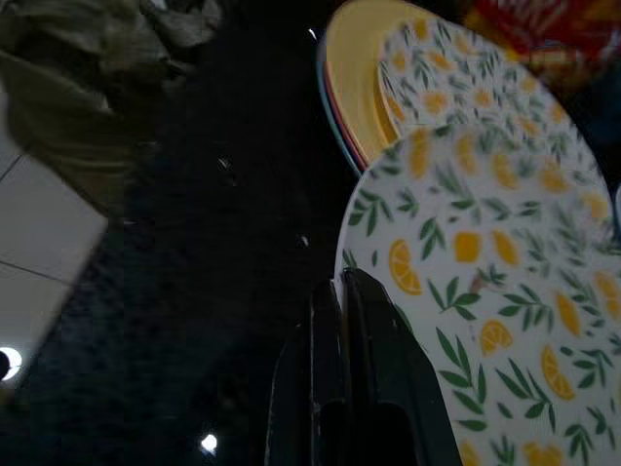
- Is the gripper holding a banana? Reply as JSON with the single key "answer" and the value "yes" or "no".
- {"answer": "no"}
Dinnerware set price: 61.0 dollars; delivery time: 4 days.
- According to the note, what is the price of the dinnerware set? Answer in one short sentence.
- The dinnerware set costs 61.0 dollars.
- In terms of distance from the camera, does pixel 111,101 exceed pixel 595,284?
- yes
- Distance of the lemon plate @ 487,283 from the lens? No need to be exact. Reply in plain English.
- The lemon plate @ 487,283 is at a depth of 17 cm.
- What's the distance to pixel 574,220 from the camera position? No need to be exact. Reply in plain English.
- The depth at pixel 574,220 is 21 cm.
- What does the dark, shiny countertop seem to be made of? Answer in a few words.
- polished dark stone, like granite
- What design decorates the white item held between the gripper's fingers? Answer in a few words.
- orange citrus fruit and green leaves
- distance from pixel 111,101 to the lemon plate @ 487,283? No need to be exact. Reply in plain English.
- The Euclidean distance from pixel 111,101 to the lemon plate @ 487,283 measures 79 cm.
